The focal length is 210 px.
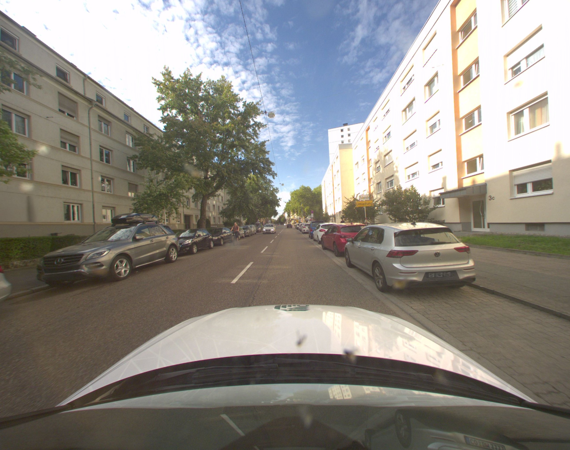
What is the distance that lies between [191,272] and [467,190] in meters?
14.2

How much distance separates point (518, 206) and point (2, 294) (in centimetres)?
1734

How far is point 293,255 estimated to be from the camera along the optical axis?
10.3 metres

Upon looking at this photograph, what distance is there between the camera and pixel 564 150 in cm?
820

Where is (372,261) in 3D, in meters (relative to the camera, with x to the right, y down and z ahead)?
(2.00, 0.88, 5.09)

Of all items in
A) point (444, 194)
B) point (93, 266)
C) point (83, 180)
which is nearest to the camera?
point (93, 266)

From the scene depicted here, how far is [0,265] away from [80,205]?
20.3 metres

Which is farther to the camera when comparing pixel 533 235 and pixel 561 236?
pixel 533 235

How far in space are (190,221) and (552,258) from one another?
44086 millimetres

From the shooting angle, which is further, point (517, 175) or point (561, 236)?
point (517, 175)

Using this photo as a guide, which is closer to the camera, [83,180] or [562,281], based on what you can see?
[562,281]

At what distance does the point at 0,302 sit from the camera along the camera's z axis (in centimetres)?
385

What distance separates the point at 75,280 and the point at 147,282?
5.58 ft

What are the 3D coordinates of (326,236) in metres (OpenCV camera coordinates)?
(1.98, 0.66, 11.45)

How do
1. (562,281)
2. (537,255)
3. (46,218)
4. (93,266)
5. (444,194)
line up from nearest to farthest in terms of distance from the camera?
1. (562,281)
2. (93,266)
3. (537,255)
4. (444,194)
5. (46,218)

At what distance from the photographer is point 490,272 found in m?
5.26

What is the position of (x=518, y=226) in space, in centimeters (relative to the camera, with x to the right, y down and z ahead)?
(1096, 14, 1017)

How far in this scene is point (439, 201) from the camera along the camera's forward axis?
1675 centimetres

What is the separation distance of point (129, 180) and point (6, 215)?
1200 centimetres

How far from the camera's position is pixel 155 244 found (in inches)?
315

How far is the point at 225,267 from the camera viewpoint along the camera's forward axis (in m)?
7.65

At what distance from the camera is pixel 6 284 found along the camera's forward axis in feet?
12.9

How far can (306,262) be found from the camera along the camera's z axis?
8244mm
